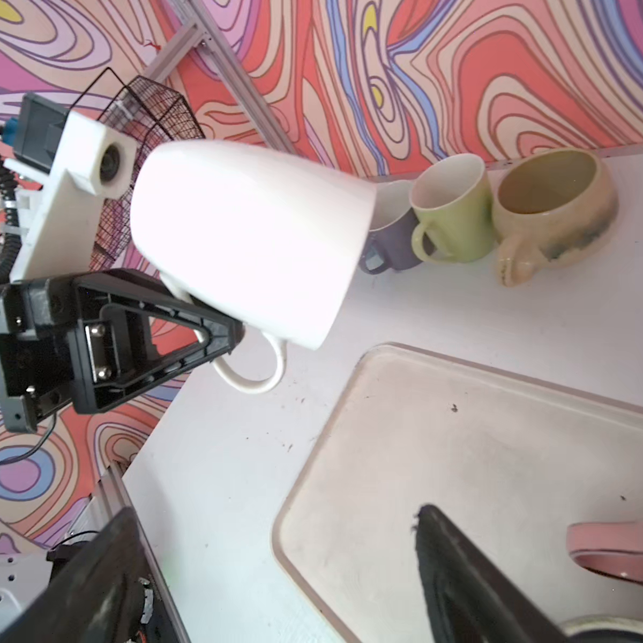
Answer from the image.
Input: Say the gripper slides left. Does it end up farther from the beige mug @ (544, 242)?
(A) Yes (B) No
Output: (A)
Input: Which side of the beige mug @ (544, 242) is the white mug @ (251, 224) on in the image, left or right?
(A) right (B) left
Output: (B)
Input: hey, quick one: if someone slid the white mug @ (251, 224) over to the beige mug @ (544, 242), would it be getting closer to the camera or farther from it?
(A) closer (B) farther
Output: (B)
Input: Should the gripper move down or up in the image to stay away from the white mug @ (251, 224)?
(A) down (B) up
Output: (A)
